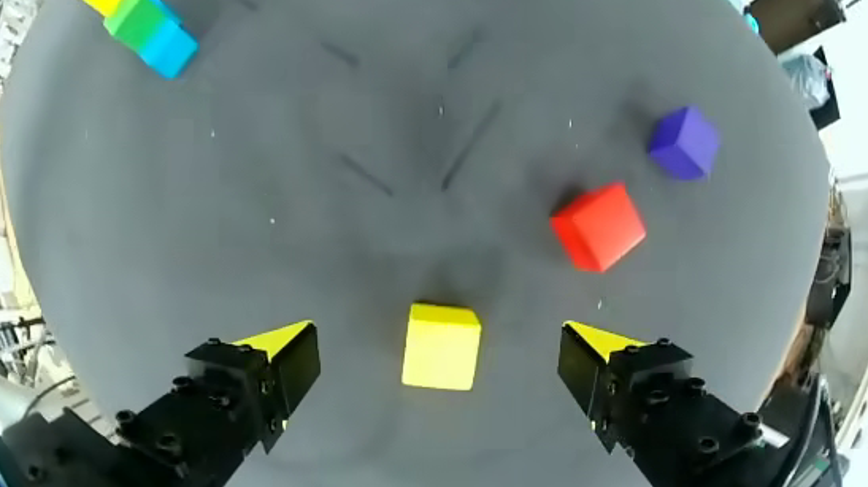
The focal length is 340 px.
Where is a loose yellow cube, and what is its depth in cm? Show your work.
Pixel: (441, 346)
Edges: (404, 343), (479, 351)
Size in pixels = √((479 − 404)² + (351 − 343)²) = 75 px
True size ≈ 3.1 cm
Depth = focal length × true size ÷ size in pixels = 340 × 3.1 ÷ 75 = 14.1 cm
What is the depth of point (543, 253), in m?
0.166
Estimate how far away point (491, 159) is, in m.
0.166
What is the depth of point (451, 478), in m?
0.157
